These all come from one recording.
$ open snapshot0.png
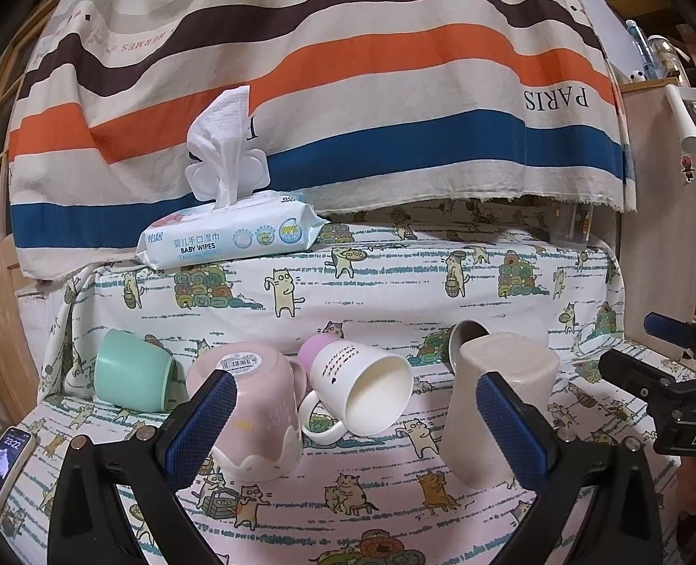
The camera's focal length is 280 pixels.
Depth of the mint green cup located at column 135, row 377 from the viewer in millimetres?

I'd say 232 mm.

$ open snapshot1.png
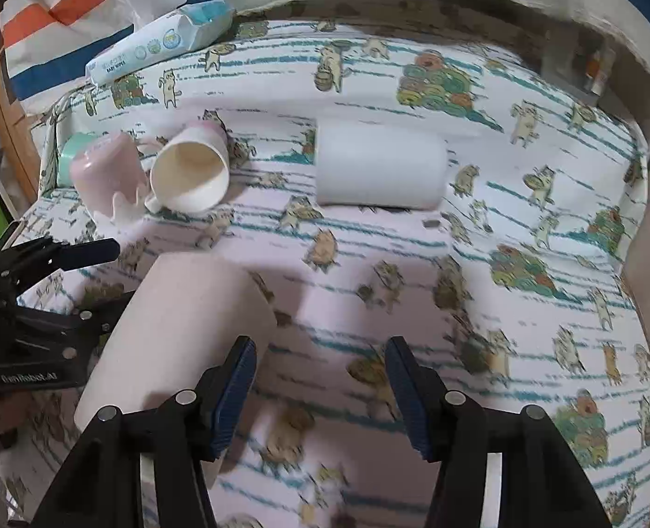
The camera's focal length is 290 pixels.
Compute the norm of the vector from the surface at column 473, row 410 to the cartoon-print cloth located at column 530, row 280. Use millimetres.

It's about 205 mm.

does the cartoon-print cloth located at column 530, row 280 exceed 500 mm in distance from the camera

no

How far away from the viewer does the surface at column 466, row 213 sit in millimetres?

The depth is 285 mm.

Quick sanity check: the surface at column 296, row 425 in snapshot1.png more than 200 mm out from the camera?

no

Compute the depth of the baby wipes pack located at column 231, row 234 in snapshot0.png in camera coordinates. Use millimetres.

Looks like 271 mm.

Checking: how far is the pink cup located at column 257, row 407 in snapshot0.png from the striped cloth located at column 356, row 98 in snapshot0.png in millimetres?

Close to 351 mm.

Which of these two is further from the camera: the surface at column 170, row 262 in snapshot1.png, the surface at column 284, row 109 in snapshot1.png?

I'd go with the surface at column 284, row 109 in snapshot1.png.

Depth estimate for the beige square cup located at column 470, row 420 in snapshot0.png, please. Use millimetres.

163 mm, roughly.

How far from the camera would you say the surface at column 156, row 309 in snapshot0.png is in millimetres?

About 286 mm.

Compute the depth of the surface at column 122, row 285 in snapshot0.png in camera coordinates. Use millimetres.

It's roughly 269 mm from the lens.

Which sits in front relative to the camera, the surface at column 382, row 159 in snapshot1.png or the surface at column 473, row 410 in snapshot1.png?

That would be the surface at column 473, row 410 in snapshot1.png.

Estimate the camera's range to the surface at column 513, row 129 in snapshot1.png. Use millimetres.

Approximately 217 mm.

